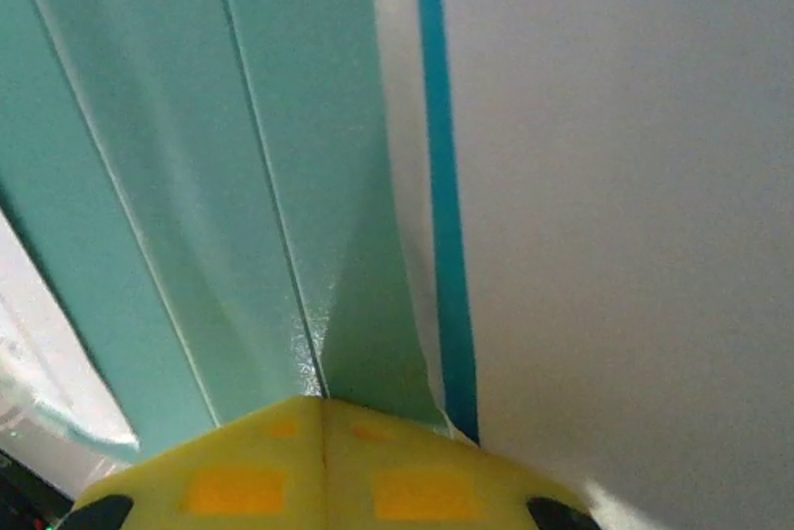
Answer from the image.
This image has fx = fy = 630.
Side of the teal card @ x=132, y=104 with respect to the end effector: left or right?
left

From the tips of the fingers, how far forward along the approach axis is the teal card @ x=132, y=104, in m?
0.006 meters

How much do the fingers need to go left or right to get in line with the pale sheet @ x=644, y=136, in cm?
right: 2.3 centimeters

